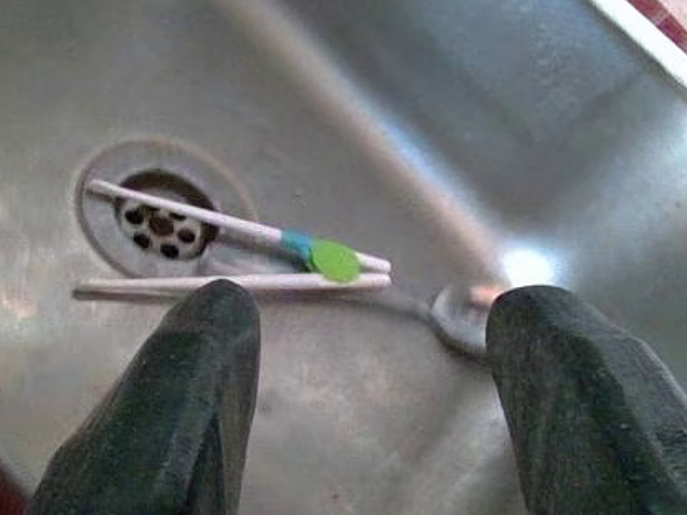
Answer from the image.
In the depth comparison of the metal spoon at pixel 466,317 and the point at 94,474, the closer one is the point at 94,474.
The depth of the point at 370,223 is 0.361 metres.
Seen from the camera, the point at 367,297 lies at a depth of 0.333 metres.
